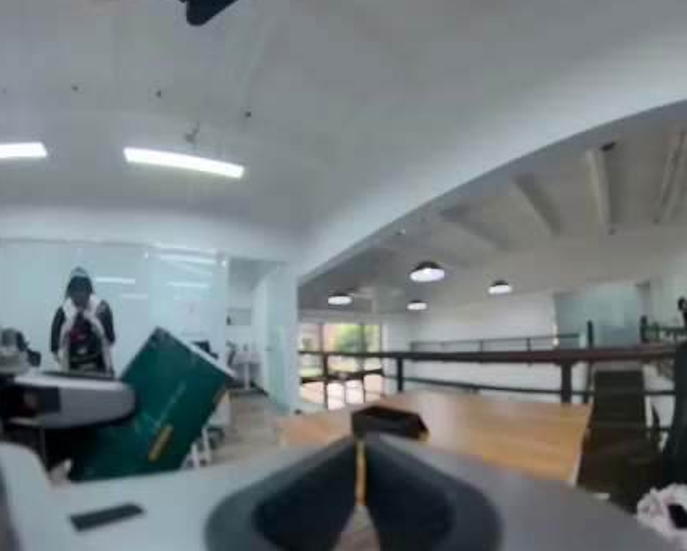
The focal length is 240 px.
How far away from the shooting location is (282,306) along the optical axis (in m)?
3.814

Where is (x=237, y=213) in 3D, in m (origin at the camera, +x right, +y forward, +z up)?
(-1.620, 3.621, 0.974)

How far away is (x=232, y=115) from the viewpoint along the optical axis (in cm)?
266.5

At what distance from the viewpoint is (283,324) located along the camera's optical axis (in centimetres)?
370.6

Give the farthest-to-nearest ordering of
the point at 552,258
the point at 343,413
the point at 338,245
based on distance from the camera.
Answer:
the point at 552,258 → the point at 338,245 → the point at 343,413

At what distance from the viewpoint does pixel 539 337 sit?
17.024ft

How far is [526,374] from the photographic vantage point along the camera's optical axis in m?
4.658

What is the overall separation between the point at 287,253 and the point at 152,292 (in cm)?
199.8

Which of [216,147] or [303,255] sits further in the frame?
[303,255]

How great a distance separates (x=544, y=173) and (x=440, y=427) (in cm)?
466.1

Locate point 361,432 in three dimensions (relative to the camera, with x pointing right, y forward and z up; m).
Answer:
(0.051, 0.661, -0.491)

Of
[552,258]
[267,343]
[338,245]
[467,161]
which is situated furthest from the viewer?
[552,258]

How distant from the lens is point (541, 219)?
4.589 meters

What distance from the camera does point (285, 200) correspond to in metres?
4.094

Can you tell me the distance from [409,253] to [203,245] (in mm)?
4995

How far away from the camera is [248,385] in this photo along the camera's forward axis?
16.300 feet

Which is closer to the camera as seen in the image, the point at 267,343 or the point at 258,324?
the point at 267,343

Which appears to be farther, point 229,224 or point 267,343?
point 267,343

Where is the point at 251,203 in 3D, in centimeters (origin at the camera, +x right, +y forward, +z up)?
(-144.7, 377.4, 115.5)

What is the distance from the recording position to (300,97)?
263.7cm

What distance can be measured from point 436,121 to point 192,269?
328.9cm

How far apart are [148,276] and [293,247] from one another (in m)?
2.128

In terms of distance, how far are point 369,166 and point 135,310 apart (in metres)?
3.267
